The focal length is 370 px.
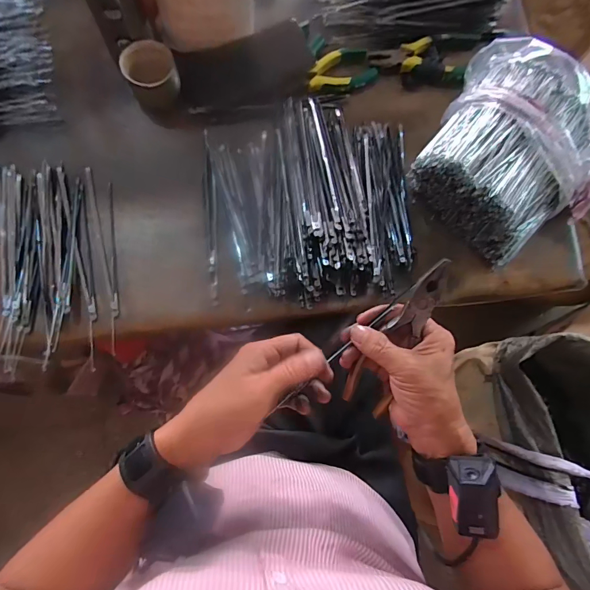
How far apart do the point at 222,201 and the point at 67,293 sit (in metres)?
0.213

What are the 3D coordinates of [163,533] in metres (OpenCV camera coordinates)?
(-0.097, 0.177, 0.253)

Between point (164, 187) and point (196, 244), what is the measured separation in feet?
0.286

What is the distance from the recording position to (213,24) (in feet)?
1.685

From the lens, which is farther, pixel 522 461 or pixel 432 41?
pixel 432 41

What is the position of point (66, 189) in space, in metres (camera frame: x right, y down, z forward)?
(-0.280, -0.123, 0.481)

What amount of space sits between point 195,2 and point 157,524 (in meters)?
0.552

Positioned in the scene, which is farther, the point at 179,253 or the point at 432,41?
the point at 432,41

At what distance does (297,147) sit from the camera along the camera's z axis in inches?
19.12

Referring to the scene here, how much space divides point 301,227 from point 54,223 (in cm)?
29.5

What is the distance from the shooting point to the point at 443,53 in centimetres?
55.6

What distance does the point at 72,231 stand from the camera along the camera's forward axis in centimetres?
46.4

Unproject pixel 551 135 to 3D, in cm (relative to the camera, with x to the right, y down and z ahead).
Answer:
(28.5, -17.1, 44.3)

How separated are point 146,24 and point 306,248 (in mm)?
331

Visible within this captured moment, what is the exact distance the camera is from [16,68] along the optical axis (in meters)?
0.501

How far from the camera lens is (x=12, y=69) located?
0.499 m

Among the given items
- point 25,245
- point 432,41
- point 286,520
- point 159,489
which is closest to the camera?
point 159,489

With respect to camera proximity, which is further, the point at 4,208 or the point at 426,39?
the point at 426,39

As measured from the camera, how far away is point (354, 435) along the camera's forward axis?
45.5 cm

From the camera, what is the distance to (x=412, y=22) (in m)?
0.560

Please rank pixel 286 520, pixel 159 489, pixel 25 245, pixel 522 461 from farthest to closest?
1. pixel 522 461
2. pixel 25 245
3. pixel 286 520
4. pixel 159 489

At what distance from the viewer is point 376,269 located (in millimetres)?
444

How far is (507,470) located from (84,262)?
2.151ft
